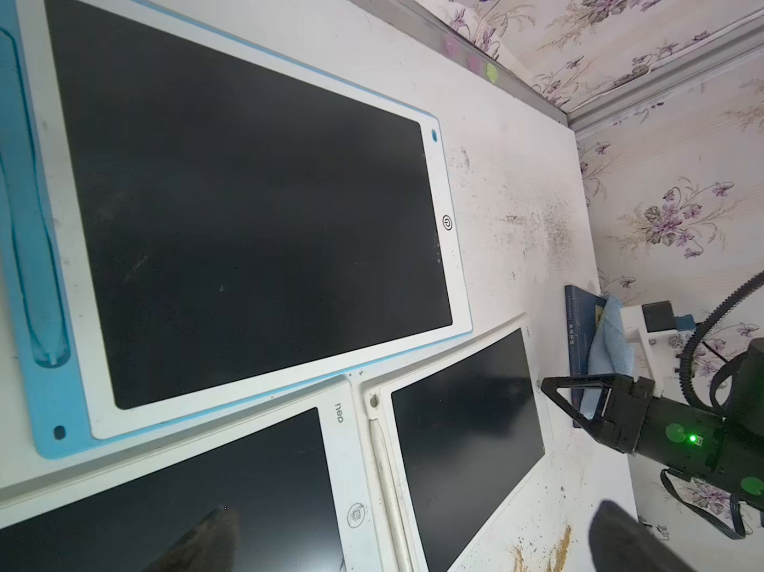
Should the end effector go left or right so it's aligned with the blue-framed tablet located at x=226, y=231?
Confirmed: left.
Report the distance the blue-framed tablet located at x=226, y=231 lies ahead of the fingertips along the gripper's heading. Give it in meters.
Around 0.128 m forward.
